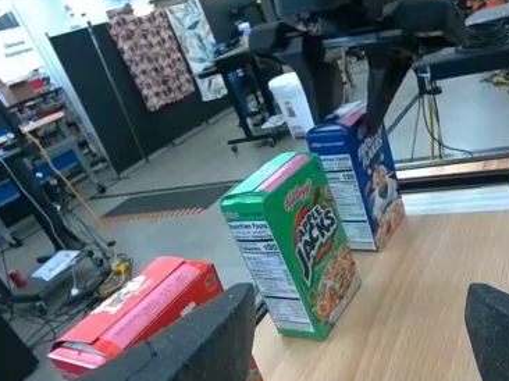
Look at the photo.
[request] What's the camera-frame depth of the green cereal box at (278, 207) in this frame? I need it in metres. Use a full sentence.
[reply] The green cereal box at (278, 207) appears at a camera distance of 0.295 m.
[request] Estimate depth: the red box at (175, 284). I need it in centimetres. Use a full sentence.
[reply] From the lens, the red box at (175, 284) is about 21.5 cm away.
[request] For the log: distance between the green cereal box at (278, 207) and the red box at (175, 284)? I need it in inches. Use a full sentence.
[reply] The distance separating the green cereal box at (278, 207) and the red box at (175, 284) is roughly 3.9 in.
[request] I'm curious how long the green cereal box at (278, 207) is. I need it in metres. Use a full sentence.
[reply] End to end, the green cereal box at (278, 207) spans about 0.128 m.
